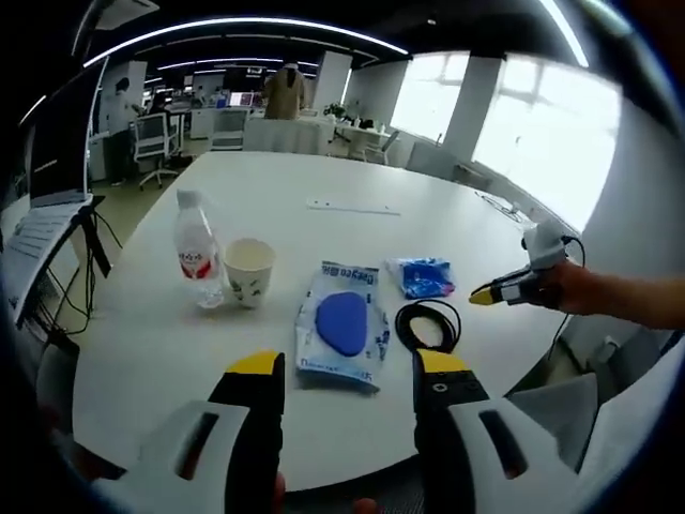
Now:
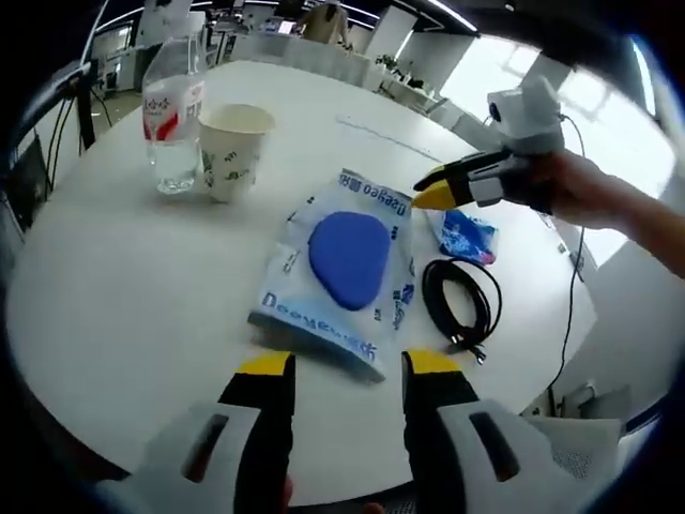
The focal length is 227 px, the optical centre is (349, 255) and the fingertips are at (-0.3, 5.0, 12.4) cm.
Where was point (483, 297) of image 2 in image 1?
[448, 321]
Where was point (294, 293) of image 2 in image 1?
[316, 355]
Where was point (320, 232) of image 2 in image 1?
[321, 314]
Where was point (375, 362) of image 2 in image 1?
[372, 381]
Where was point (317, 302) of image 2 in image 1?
[330, 356]
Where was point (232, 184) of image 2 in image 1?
[257, 297]
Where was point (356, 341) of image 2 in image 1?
[358, 372]
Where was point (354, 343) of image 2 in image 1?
[357, 374]
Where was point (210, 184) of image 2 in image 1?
[240, 298]
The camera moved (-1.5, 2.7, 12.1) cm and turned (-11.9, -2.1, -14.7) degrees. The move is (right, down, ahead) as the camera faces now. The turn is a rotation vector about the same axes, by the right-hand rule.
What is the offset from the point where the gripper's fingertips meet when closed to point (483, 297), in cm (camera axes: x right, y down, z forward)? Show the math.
Match in image 1: (448, 321)
Lens distortion: too large to triangulate
Depth by eye ≈ 25.5 cm
Right of the camera ≈ 17.5 cm
Down from the camera ≈ 5.4 cm
Offset = (right, down, depth) - fingertips = (17.5, 5.4, 25.5) - (-0.3, 5.0, 12.4) = (17.8, 0.4, 13.1) cm
If I closed now, would that point be between the fingertips? no
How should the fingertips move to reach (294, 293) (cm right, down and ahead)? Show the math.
Match in image 1: (316, 355)
Lens distortion: too large to triangulate
Depth by eye ≈ 15.7 cm
Right of the camera = (x - centre x) × depth / focal length = (294 - 349) × 15.7 / 227 = -3.8 cm
Down from the camera = (y - centre y) × depth / focal length = (293 - 255) × 15.7 / 227 = 2.6 cm
Offset = (right, down, depth) - fingertips = (-3.8, 2.6, 15.7) - (-0.3, 5.0, 12.4) = (-3.5, -2.4, 3.3) cm
If I closed now, would that point be between the fingertips? no
